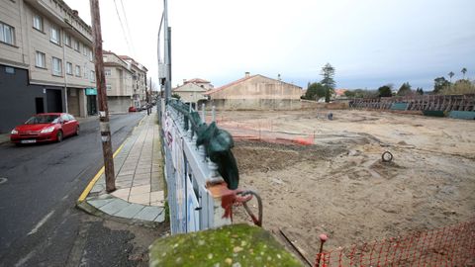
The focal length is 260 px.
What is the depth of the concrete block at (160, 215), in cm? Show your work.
Edges: (164, 208), (156, 222)
Physical span ≈ 29.9 cm
Apparent span = √((164 - 156)² + (222 - 208)²) = 16 px
Distance = focal length · physical span / apparent span = 260 · 29.9 / 16 = 485.9 cm
